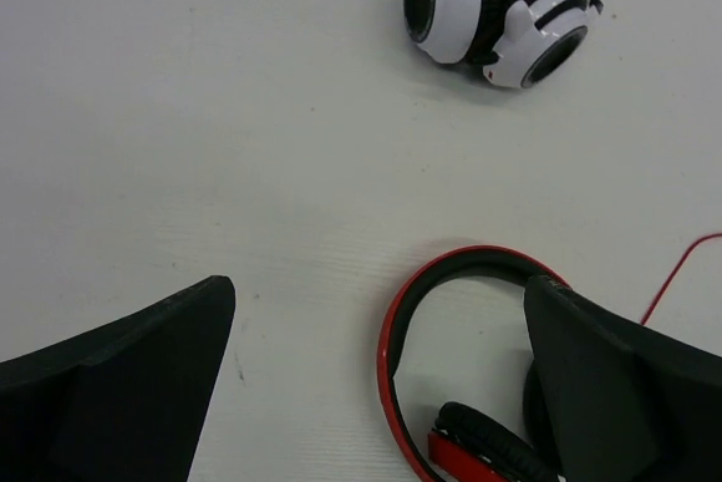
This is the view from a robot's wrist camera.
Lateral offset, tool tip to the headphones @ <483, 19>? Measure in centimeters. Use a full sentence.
Relative to the jaws, the side-to-side position of the headphones @ <483, 19> is 7 cm right.
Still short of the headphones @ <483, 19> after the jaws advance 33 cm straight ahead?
no
